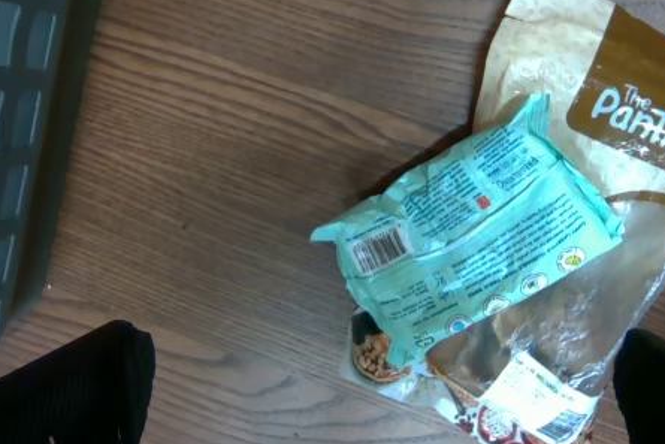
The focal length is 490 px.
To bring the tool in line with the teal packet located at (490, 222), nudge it right.
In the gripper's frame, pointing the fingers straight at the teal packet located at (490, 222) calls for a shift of 5.0 centimeters right and 3.9 centimeters down.
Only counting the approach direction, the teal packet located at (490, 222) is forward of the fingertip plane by 11.4 centimeters.
